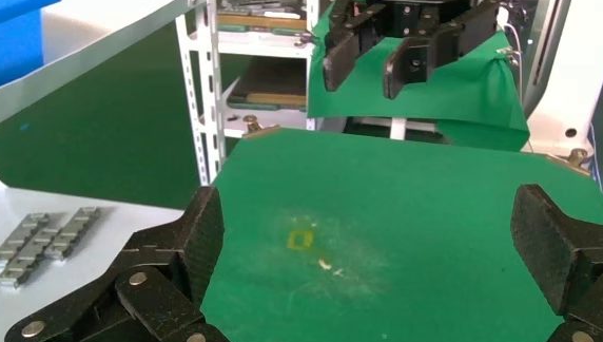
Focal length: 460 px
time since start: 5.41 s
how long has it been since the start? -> it's been 5.41 s since the start.
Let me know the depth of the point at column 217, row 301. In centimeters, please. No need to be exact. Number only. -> 49
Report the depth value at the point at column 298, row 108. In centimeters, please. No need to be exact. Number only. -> 161
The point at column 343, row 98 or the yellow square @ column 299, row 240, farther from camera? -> point at column 343, row 98
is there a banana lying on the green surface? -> no, there isn't
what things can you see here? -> there's a green work surface, black gripper fingers, a white metal shelf, some grey metal-looking pieces on a pale table, and something bright blue in the corner.
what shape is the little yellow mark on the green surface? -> it's roughly a square outline.
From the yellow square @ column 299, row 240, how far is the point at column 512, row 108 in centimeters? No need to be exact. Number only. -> 87
